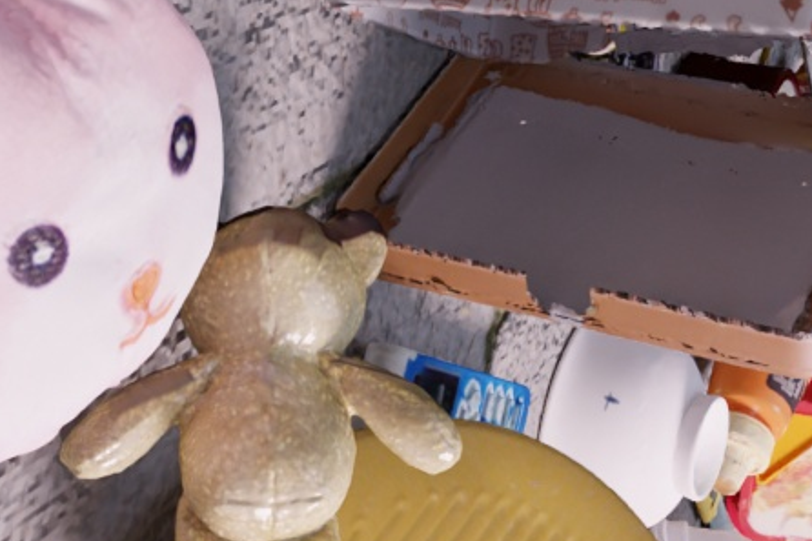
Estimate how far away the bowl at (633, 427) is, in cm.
79.6
